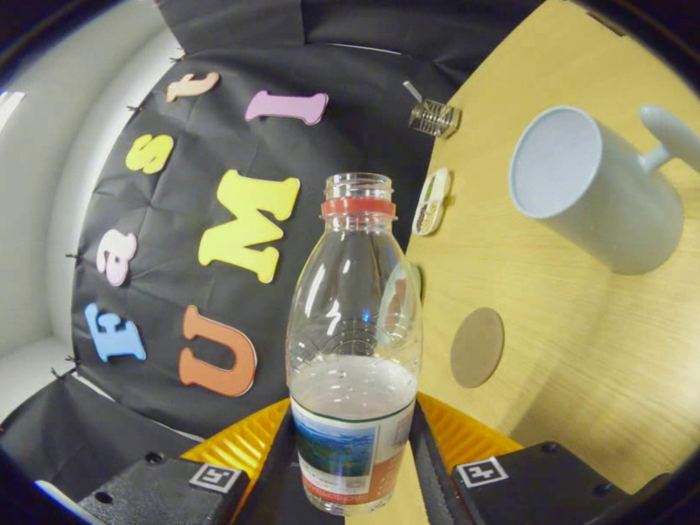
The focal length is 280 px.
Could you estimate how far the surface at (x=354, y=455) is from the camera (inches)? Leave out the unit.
4

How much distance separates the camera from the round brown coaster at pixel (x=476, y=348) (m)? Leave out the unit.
0.32

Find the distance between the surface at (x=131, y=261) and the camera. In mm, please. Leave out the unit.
853

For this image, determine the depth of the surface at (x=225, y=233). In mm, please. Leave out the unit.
825

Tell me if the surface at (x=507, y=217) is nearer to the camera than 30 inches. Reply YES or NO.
YES

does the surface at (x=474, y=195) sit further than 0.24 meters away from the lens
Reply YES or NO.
YES

